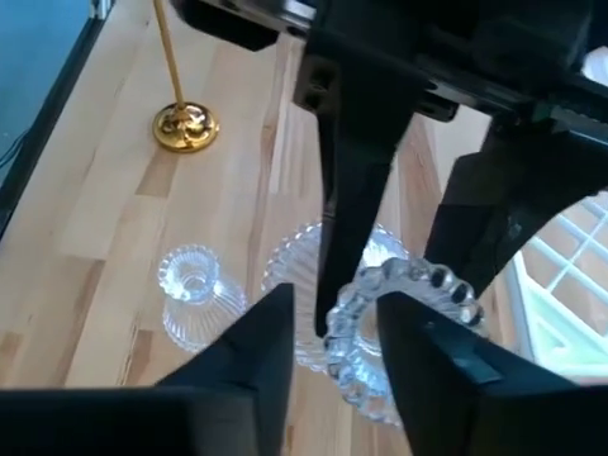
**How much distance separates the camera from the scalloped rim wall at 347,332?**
approximately 4.4 in

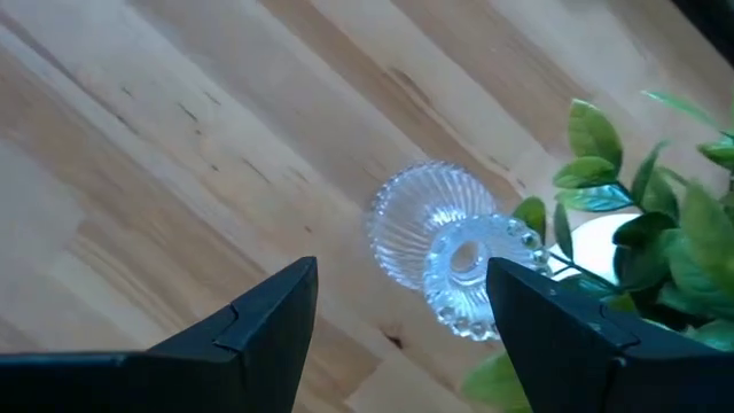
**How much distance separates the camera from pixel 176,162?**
approximately 7.5 in

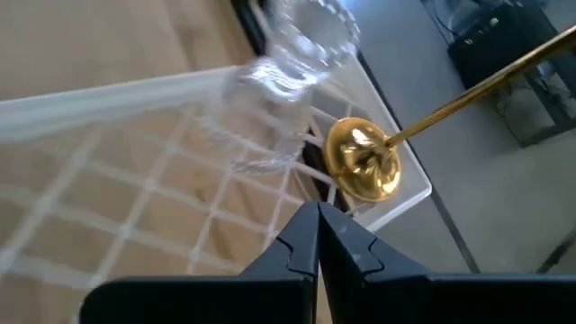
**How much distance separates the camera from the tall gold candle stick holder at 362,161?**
approximately 7.9 in

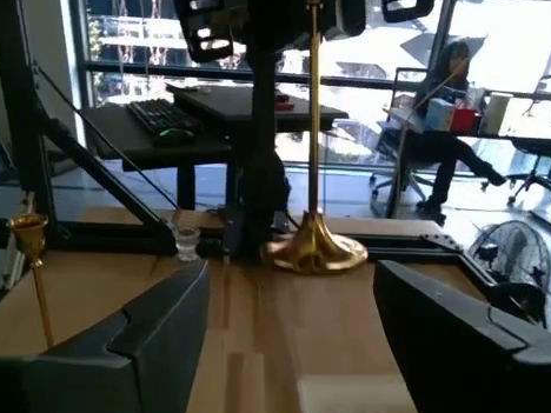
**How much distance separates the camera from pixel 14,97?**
approximately 20.9 in

